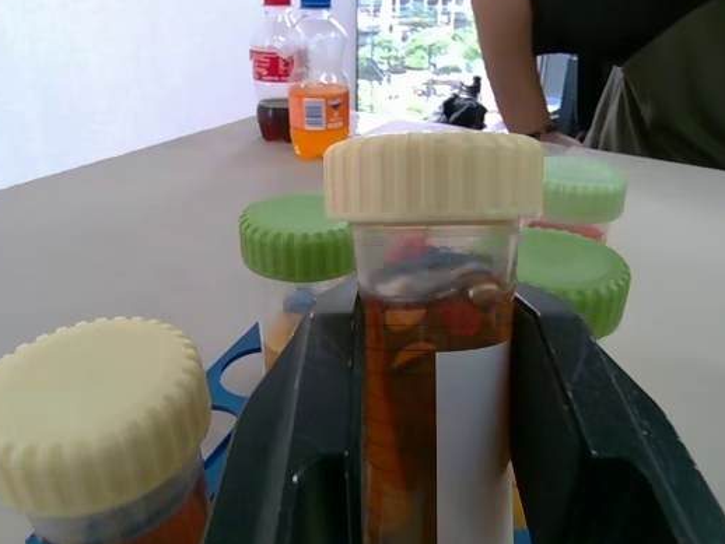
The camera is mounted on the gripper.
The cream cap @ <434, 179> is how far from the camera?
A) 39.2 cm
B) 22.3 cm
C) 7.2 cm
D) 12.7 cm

C) 7.2 cm

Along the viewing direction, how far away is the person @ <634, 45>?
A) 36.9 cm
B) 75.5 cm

B) 75.5 cm

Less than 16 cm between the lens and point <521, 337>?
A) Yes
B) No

A) Yes

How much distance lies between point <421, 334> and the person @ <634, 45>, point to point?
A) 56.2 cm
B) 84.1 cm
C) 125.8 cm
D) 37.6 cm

B) 84.1 cm

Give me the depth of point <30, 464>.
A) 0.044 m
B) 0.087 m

B) 0.087 m

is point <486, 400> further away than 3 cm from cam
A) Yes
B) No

A) Yes

